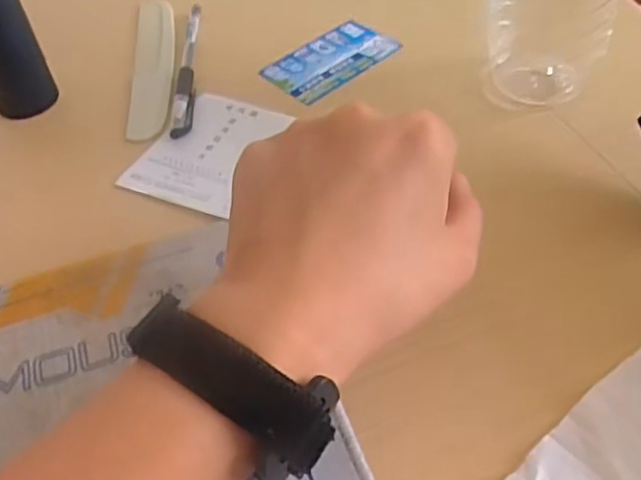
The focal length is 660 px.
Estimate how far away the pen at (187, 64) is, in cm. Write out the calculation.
Edges: (196, 4), (179, 137)
True span across the line of sight ~ 9.3 cm
Span in pixels = sqrt((196 - 179)**2 + (137 - 4)**2) = 134 px
Depth = focal length * true span / span in pixels = 660 * 9.3 / 134 = 45.8 cm
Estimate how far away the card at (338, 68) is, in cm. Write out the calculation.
Edges: (259, 74), (401, 45)
True span across the line of sight ~ 10.0 cm
Span in pixels = sqrt((401 - 259)**2 + (74 - 45)**2) = 145 px
Depth = focal length * true span / span in pixels = 660 * 10.0 / 145 = 45.5 cm
